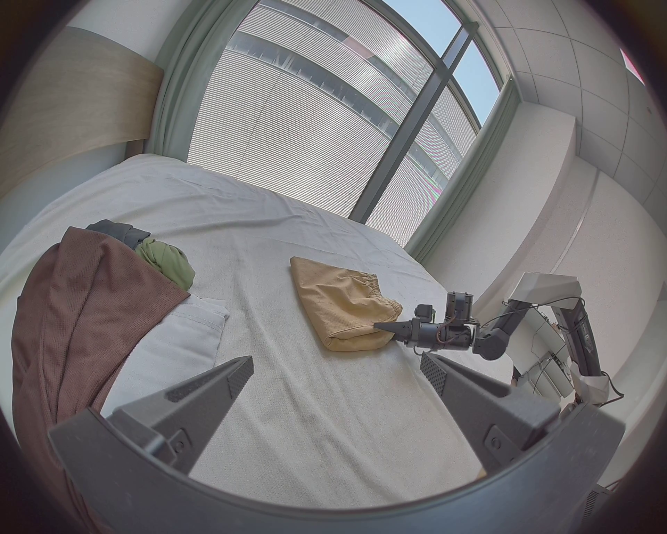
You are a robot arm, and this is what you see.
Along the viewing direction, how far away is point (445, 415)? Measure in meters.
Depth: 0.280 meters.
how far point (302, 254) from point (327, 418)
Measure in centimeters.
approx 43.7 centimeters
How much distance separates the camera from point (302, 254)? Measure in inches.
The camera is 21.8 inches from point (302, 254).
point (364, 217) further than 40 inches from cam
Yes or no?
yes
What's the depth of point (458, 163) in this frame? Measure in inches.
The camera is 59.2 inches from point (458, 163).
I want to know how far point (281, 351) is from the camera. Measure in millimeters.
Approximately 270 millimeters.
